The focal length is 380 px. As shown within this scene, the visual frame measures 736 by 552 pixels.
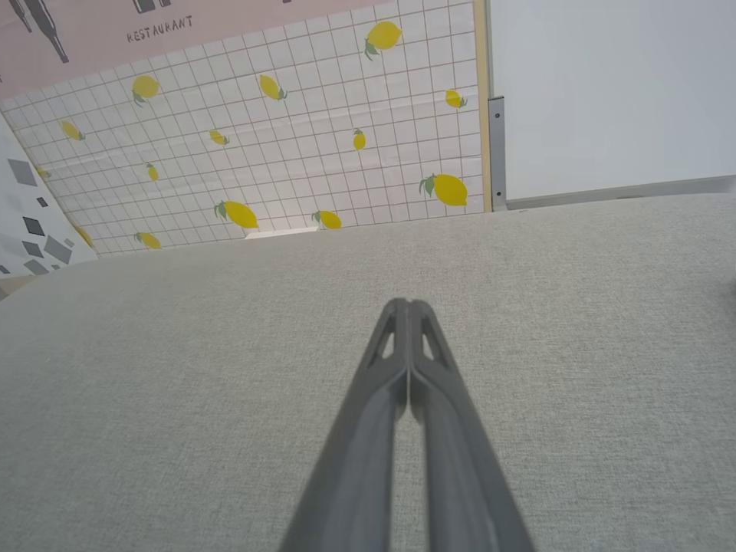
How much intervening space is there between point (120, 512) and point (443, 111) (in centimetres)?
85.9

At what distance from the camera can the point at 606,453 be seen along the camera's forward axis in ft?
0.62

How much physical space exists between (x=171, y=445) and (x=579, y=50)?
43.59 inches

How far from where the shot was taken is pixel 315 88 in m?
0.87

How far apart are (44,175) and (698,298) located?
4.966ft

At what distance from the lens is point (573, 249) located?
34.4 centimetres

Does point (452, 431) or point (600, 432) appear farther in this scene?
point (600, 432)

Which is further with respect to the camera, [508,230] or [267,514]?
[508,230]

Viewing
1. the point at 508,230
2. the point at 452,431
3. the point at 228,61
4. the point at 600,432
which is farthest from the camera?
the point at 228,61

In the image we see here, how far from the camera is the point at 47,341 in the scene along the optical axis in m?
0.41

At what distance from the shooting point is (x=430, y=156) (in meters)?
0.90

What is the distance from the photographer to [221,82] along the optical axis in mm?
900

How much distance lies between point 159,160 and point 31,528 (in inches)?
39.11

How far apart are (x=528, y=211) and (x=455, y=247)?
0.13 m

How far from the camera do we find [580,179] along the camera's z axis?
40.82 inches

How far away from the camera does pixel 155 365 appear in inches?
13.02

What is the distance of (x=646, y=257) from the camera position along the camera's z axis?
1.023 ft

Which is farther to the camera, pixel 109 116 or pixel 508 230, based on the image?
pixel 109 116

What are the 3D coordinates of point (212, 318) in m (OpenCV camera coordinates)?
(-0.146, 0.040, 0.370)

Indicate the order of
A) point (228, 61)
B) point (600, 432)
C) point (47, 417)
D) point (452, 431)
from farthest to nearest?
point (228, 61)
point (47, 417)
point (600, 432)
point (452, 431)

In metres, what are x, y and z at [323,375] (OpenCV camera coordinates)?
(-0.032, 0.072, 0.278)

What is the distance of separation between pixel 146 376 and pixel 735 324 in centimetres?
44.2

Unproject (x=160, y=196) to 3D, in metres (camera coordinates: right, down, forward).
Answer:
(-0.587, -0.226, 1.114)
